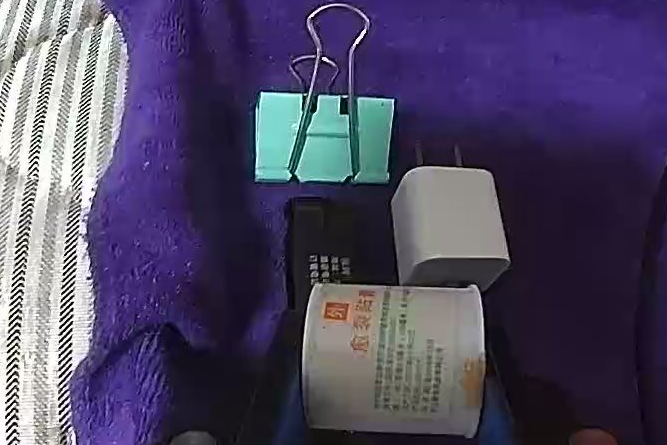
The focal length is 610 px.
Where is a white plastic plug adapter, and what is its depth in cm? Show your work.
Pixel: (450, 229)
Opposite edges: (394, 234), (502, 223)
Apparent size = √((502 − 394)² + (234 − 223)²) = 109 px
Real size ≈ 3.0 cm
Distance = focal length × real size ÷ apparent size = 610 × 3.0 ÷ 109 = 16.8 cm
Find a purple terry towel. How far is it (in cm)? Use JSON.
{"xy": [500, 19], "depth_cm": 24.4}
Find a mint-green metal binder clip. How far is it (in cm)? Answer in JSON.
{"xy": [325, 139], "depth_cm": 18.4}
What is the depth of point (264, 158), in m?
0.180
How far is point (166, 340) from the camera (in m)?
0.123
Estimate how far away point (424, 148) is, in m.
0.206
